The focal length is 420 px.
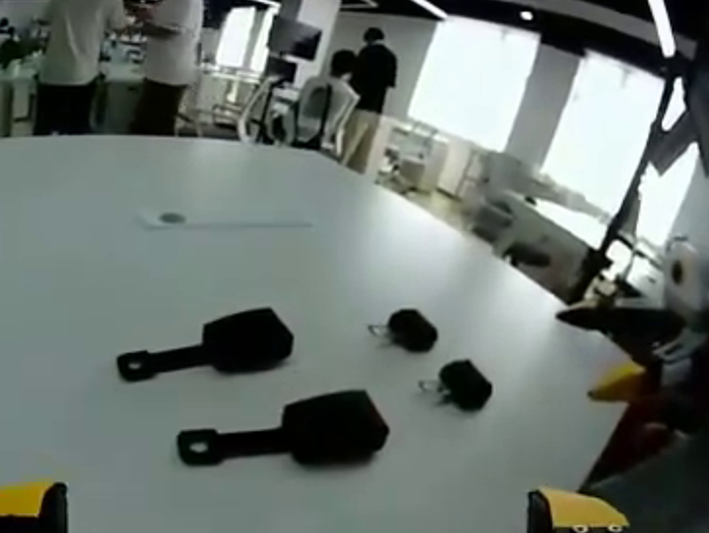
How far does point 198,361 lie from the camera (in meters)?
0.328

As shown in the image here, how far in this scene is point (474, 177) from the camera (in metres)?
4.420

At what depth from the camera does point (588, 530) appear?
0.251ft

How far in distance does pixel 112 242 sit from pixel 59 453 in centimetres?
31.7

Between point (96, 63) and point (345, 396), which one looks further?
point (96, 63)

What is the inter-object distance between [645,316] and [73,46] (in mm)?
2664

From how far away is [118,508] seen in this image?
0.624 ft

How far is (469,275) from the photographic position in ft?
2.397

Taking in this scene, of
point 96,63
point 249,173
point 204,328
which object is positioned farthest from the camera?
point 96,63

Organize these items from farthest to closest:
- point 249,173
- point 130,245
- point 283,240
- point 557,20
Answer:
1. point 557,20
2. point 249,173
3. point 283,240
4. point 130,245

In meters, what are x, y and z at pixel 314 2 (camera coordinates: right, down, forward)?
(-0.428, -3.746, 5.023)

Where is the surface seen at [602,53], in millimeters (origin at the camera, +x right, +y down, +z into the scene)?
(2768, -2310, 3503)

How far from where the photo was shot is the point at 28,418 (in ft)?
0.694

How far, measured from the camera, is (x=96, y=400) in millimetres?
254

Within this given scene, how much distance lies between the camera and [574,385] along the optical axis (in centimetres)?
51.0

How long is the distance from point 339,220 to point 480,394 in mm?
448

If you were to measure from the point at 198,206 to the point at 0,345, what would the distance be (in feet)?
1.359

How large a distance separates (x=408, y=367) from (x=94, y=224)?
0.442 meters

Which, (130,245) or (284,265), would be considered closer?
(130,245)

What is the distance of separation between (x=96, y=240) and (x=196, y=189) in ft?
0.899

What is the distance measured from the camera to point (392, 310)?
1.733 feet

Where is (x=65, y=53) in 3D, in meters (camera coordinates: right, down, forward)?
(-1.583, -1.275, 1.722)

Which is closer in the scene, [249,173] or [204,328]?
[204,328]
